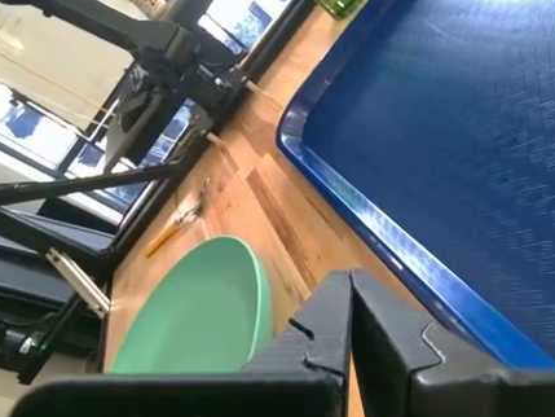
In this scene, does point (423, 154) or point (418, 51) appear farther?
point (418, 51)

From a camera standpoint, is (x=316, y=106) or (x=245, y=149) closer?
(x=316, y=106)

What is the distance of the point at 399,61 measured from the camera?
39.2 cm

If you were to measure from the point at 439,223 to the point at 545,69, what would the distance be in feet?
0.387

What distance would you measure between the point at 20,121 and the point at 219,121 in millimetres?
3214

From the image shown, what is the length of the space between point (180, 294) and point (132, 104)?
30.93 inches

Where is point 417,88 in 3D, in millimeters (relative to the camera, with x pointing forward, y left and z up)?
(348, -119, 102)

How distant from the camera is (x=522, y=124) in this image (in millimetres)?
244

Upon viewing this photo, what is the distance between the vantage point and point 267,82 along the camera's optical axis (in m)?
0.672

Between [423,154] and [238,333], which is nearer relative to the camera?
[423,154]

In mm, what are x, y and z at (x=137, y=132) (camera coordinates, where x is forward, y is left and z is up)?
(1082, 347, 189)

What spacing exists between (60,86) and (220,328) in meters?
3.184

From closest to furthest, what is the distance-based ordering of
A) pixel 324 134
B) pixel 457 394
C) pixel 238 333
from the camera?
pixel 457 394, pixel 238 333, pixel 324 134

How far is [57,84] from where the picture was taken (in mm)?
3048

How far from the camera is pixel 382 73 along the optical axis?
0.405 meters

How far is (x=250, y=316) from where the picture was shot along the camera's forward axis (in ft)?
1.197

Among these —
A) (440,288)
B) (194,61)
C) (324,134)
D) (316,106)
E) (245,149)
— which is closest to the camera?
(440,288)

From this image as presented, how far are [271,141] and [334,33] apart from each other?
0.574 feet

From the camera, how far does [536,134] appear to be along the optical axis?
0.763 ft

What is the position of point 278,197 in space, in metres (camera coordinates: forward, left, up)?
(0.443, -0.002, 0.011)

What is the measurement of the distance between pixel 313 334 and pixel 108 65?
3329 millimetres

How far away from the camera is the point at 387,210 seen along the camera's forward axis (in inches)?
11.86

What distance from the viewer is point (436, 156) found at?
28.9cm
